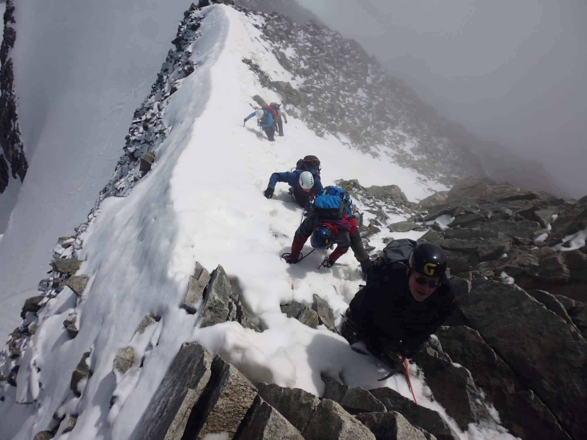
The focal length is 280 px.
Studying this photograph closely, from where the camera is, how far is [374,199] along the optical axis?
1108 cm

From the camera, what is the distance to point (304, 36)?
3081 cm

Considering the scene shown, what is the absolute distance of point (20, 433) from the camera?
4703mm

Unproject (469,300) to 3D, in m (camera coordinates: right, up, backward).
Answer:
(2.72, -1.25, -4.33)

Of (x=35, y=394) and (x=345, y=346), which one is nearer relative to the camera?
(x=345, y=346)

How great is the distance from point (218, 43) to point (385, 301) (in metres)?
18.7

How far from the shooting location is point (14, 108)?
27.5 m

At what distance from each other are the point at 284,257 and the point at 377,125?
86.7 ft

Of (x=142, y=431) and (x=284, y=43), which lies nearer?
(x=142, y=431)

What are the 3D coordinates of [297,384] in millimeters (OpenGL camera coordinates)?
(48, -1799, -3047)

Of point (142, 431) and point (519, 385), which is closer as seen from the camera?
point (142, 431)

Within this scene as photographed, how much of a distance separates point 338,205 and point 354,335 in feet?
6.93

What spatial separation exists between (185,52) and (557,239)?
2048 centimetres

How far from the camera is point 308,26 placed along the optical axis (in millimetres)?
32844

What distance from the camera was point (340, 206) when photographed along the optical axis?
16.2 feet

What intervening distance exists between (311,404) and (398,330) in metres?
1.52

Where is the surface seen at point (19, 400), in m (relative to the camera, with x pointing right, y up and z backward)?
(-5.04, -3.31, -5.13)

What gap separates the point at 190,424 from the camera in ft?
7.41

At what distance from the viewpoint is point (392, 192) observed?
12719mm

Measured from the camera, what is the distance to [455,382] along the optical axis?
11.2ft

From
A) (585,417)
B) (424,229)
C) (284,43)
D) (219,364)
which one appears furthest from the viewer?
(284,43)

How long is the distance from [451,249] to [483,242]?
0.63 meters

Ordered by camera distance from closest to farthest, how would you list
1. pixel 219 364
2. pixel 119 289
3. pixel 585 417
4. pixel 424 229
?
pixel 219 364 < pixel 585 417 < pixel 119 289 < pixel 424 229
